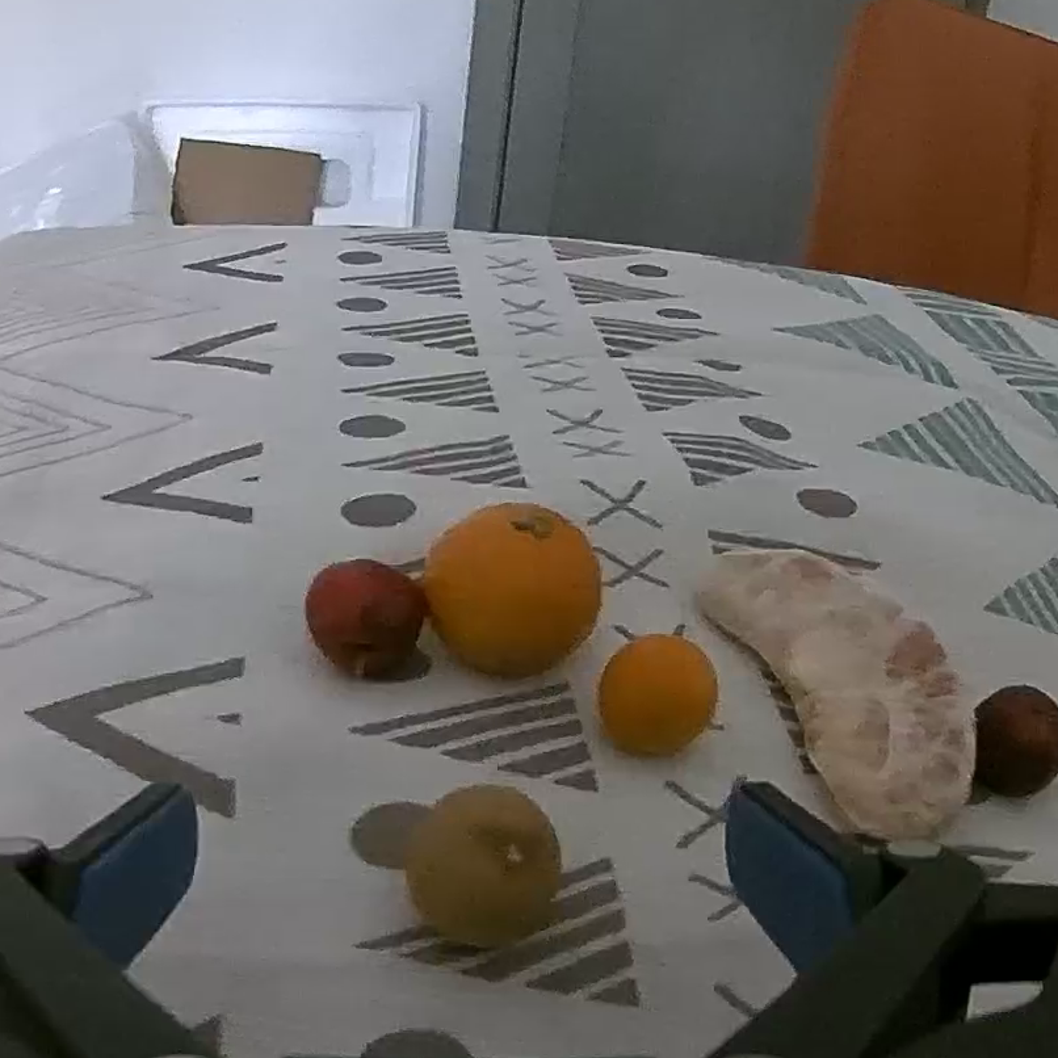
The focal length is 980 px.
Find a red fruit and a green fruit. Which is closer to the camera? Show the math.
Red fruit: at (362, 614), depth ≈ 20.3 cm
Green fruit: at (483, 860), depth ≈ 15.5 cm
Comparison: 15.5 < 20.3
Closer to the camera: green fruit
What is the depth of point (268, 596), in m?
0.226
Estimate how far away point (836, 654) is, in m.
0.212
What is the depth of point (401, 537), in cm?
24.3
